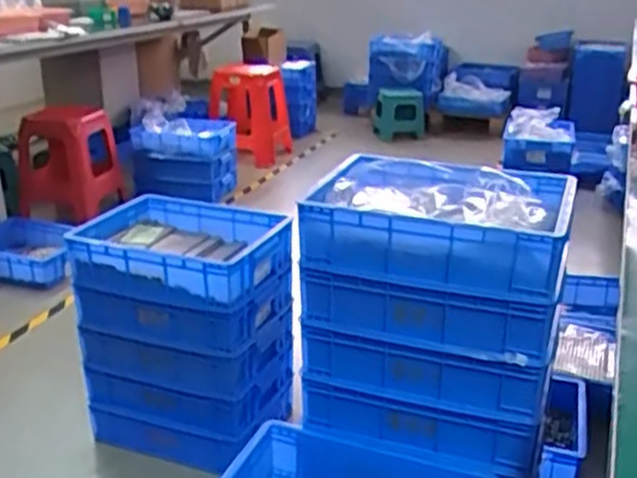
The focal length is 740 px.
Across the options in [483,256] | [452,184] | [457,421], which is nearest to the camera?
[483,256]

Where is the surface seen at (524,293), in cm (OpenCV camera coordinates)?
(29.3, 7.7, 104.3)

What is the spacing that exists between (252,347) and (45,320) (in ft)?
3.148

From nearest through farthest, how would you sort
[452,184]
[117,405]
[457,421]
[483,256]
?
1. [483,256]
2. [457,421]
3. [452,184]
4. [117,405]

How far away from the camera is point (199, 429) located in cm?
157.8

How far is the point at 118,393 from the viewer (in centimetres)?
161.6

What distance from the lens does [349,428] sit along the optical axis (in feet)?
4.065

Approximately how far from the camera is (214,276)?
4.700 ft

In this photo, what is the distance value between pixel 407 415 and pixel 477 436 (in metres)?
0.115

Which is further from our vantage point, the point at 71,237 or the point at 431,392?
the point at 71,237

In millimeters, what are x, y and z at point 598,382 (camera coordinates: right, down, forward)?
(657, 338, 1716)

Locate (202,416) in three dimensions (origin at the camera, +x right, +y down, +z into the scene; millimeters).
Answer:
(-243, 373, 1568)

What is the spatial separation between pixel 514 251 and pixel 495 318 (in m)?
0.110

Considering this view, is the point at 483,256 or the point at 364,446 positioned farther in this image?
the point at 364,446

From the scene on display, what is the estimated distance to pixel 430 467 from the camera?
1192 millimetres

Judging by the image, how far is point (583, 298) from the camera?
2302 mm

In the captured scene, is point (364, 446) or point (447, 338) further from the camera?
point (364, 446)

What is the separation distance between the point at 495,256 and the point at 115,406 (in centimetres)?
96.7

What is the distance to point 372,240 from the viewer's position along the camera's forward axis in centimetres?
112.1

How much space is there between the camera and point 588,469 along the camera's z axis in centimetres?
154.1

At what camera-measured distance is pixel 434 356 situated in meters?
1.137

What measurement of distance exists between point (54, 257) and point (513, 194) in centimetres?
172.9

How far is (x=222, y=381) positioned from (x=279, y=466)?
0.290m
